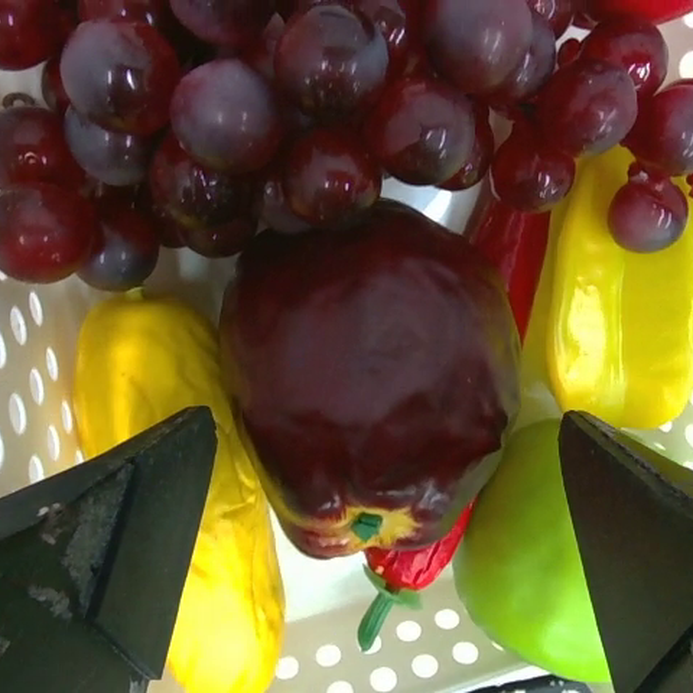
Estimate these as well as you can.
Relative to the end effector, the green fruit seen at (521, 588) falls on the right.
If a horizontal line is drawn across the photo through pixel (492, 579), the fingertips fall above it.
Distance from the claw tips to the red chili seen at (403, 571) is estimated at 54 mm.
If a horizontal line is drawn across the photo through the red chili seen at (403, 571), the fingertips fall above it.
